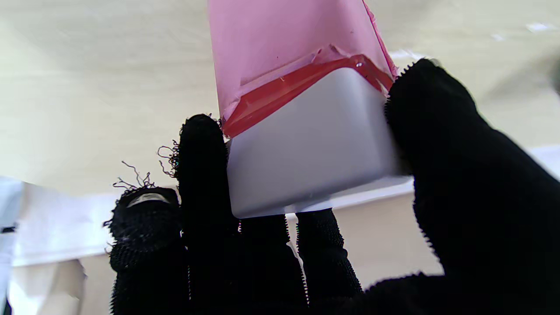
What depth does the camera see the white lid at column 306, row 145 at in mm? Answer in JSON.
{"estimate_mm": 77}
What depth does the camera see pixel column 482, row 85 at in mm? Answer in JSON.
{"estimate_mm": 298}
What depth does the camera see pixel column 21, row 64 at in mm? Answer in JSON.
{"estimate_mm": 200}
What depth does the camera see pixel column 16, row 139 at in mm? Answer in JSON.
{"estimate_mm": 307}
